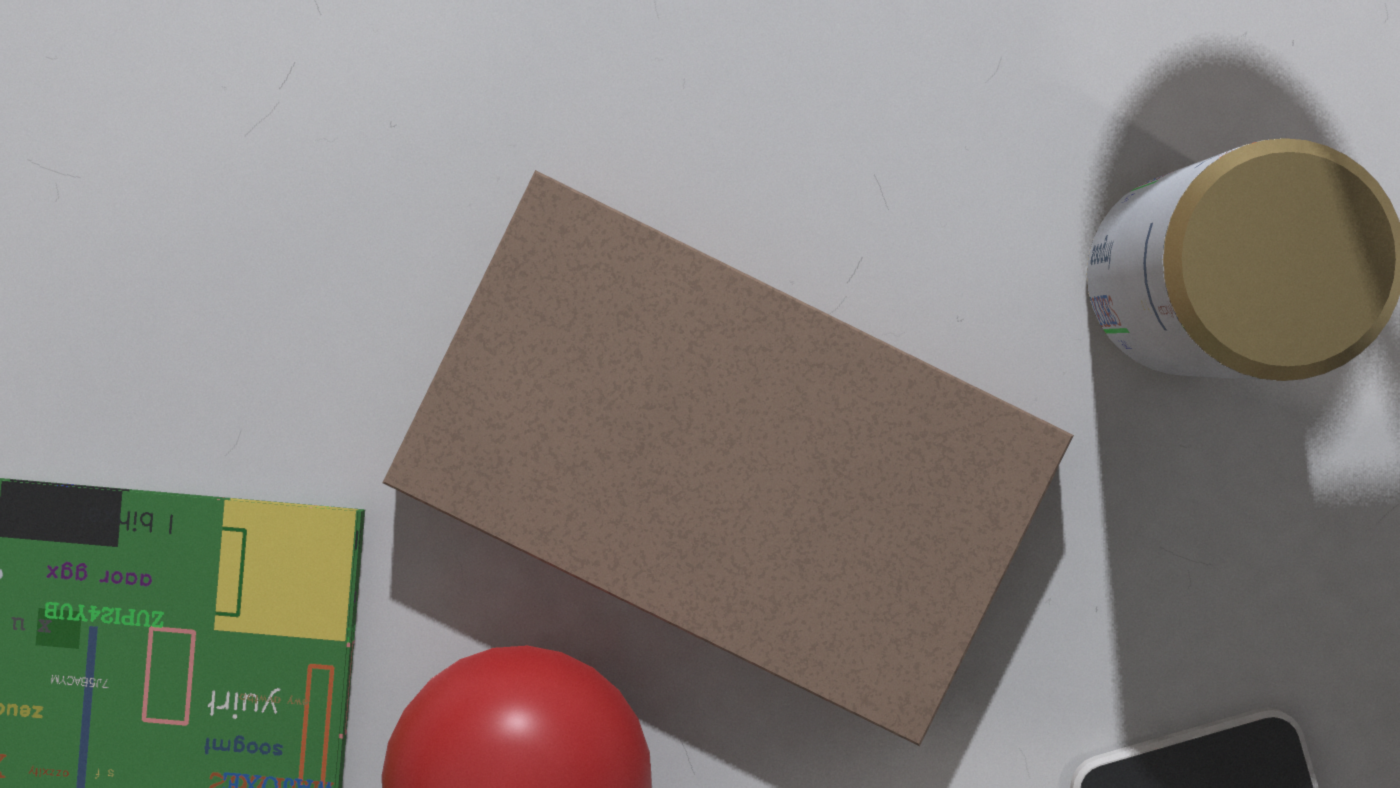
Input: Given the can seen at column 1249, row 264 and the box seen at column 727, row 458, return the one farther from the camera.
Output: box
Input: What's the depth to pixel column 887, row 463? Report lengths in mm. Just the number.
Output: 665
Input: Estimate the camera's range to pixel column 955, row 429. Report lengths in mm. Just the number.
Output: 664
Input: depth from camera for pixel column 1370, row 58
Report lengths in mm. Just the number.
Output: 695
